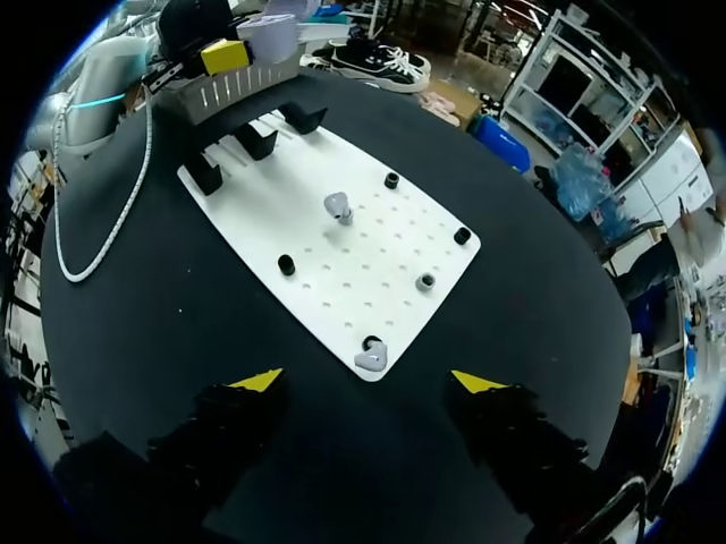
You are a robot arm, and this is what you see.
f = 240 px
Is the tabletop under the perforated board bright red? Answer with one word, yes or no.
No
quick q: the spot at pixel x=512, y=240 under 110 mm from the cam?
nope
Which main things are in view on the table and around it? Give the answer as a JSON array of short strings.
["white perforated board", "earbuds", "small black cylinders", "grey cylinder", "yellow-tipped gripper fingers", "black table", "robot arm", "white cable", "black and white sneaker", "shelving"]
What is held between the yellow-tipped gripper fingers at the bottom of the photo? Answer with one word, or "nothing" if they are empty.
Nothing
